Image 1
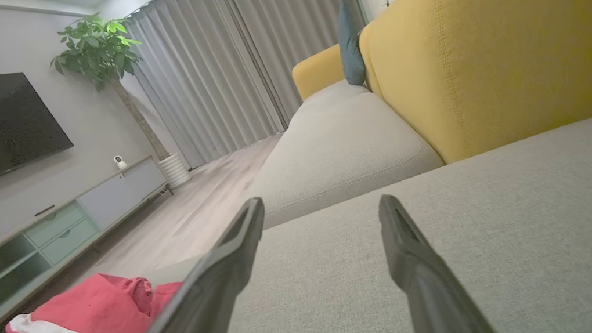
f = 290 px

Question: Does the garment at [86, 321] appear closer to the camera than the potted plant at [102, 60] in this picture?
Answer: Yes

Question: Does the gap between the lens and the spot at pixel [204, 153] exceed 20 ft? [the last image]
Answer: No

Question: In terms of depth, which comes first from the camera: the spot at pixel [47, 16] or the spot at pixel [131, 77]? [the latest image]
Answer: spot at pixel [47, 16]

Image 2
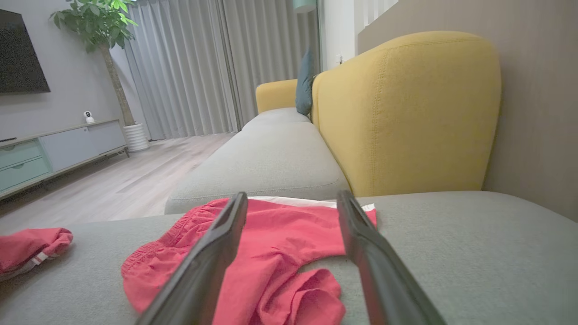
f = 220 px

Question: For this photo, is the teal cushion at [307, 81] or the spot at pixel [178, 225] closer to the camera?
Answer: spot at pixel [178, 225]

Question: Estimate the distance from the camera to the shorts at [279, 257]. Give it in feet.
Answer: 0.8

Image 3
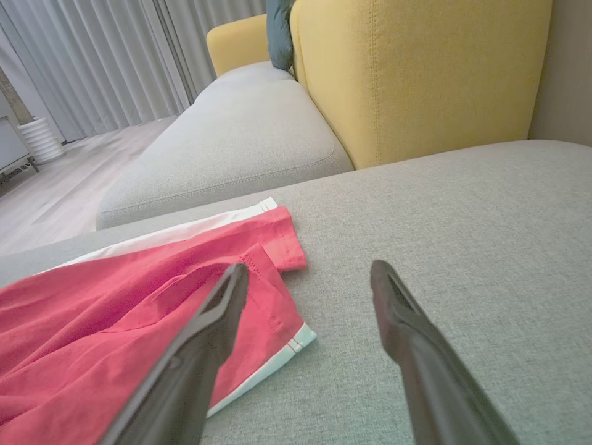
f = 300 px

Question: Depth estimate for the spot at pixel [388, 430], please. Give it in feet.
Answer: 0.5

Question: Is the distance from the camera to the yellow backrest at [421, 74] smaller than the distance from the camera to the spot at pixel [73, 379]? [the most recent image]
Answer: No

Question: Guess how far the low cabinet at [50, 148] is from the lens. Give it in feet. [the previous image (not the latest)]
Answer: 6.1

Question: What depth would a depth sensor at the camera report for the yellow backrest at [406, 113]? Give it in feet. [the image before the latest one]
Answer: 1.6

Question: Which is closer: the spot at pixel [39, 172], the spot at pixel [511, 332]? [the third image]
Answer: spot at pixel [511, 332]

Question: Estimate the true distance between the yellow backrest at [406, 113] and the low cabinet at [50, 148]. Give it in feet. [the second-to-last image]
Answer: 9.0

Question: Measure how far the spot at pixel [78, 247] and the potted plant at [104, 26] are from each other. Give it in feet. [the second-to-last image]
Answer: 11.4

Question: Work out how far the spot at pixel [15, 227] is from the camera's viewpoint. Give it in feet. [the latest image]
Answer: 5.4

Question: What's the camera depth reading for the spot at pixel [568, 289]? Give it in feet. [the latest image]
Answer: 0.6

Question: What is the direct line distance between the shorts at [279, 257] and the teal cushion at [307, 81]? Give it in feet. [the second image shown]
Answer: 5.6

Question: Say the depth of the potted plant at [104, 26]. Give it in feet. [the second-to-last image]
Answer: 8.4

